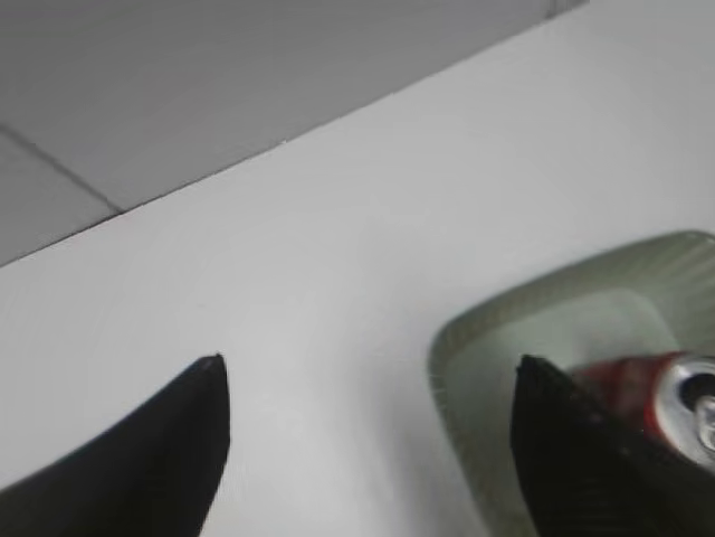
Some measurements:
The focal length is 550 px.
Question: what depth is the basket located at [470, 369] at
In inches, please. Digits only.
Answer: 15.4

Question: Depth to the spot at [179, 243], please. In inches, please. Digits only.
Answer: 16.7

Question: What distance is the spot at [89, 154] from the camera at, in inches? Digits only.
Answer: 13.9

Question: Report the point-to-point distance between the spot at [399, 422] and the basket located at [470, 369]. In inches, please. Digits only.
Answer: 2.5

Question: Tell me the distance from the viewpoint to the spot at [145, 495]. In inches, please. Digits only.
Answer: 3.1

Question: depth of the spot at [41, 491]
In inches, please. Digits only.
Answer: 2.7

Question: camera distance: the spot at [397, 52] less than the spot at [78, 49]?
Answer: no

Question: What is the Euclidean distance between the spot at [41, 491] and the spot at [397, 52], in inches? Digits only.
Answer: 15.3

